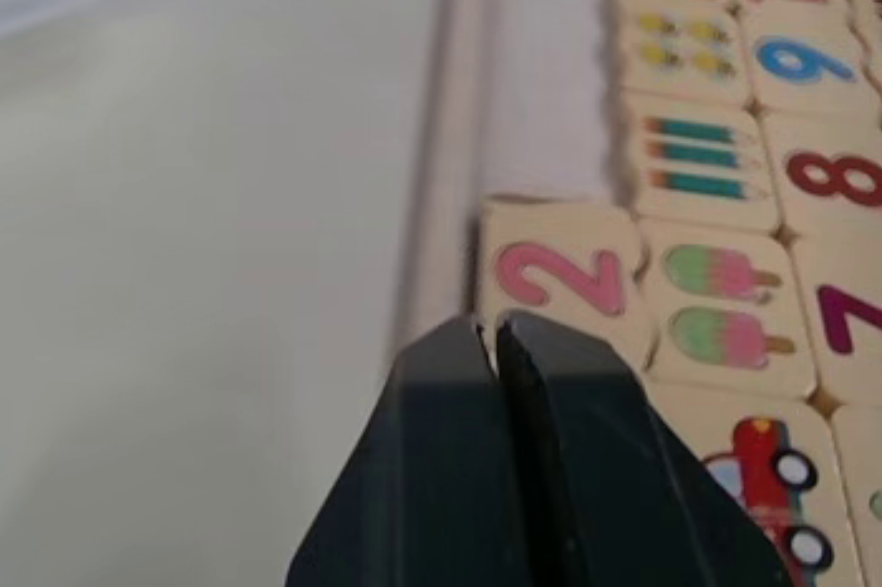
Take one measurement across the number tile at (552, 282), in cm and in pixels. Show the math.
Physical size ≈ 2.7 cm
Endpoints: (477, 279), (635, 287)
Size in the image = √((635 - 477)² + (287 - 279)²) = 158 px
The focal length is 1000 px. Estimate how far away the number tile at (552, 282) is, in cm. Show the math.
Distance from the camera = focal length · physical size / size in the image = 1000 · 2.7 / 158 = 17.1 cm
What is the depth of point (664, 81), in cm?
20.6
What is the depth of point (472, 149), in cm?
19.1
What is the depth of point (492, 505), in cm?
6.7
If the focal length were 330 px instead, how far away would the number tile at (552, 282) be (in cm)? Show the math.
Distance from the camera = focal length · physical size / size in the image = 330 · 2.7 / 158 = 5.6 cm
